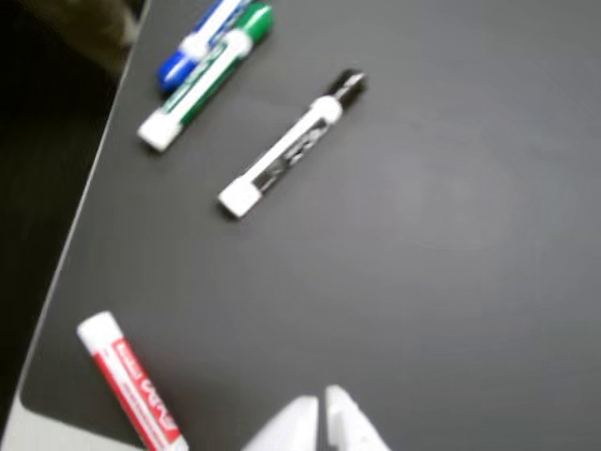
(1) After rotating the image a quarter turn to the left, would the black-capped marker near (245, 192) sit above or below the red marker near (100, 334)?
Solution: above
(2) Sorting the image centre and the green marker near (165, 122) by x ascending, which comes first, the object or the centre?
Solution: the object
(3) Laying a cloth over one half of the frame, right or left, which half leaves the green marker near (165, 122) uncovered?
Solution: right
(4) If this shot were displayed unmirrored, unlike a selfie preview, is the red marker near (100, 334) on the right or left of the black-capped marker near (245, 192)?
Solution: left
